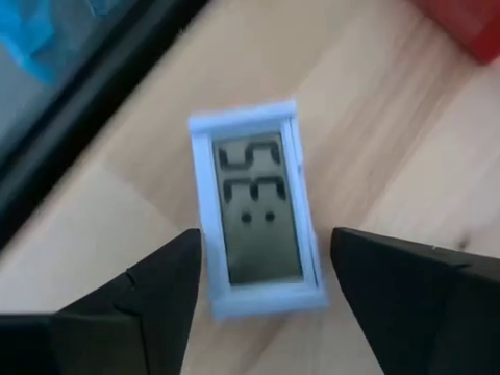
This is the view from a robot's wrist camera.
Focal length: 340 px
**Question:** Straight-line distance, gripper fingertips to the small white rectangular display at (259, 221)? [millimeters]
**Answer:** 10mm

